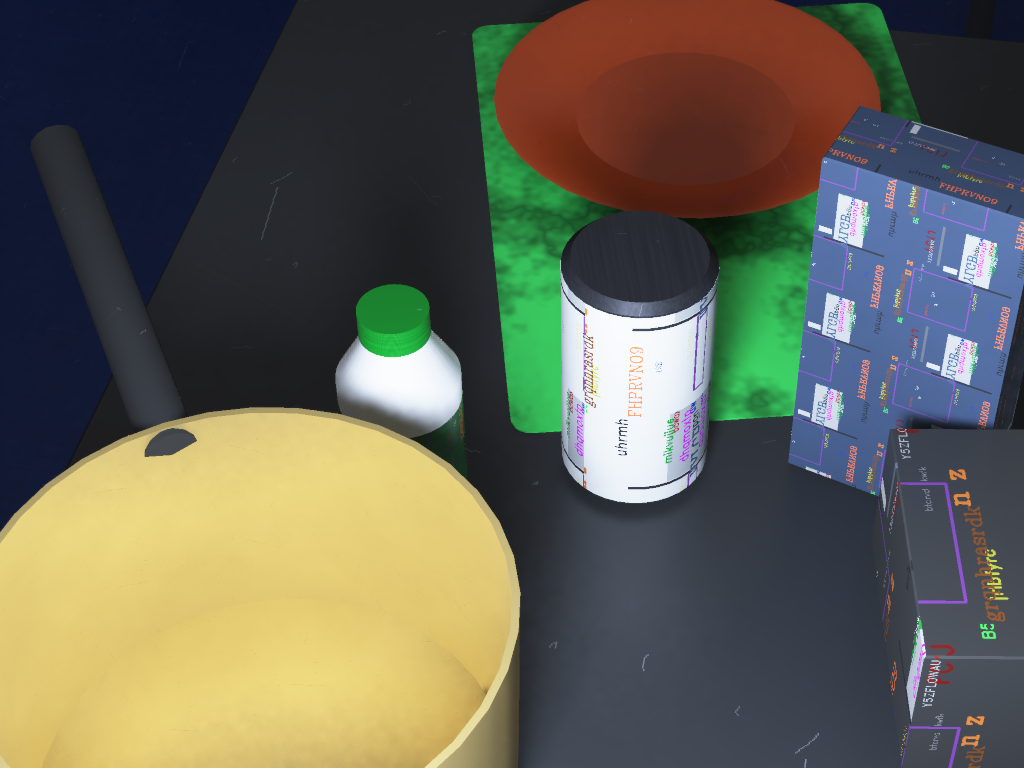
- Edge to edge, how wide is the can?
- Approx. 2.5 in.
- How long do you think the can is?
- Approx. 5.2 in.
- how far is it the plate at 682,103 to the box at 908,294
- Approx. 12.6 in.
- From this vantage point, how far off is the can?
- Approx. 32.3 in.
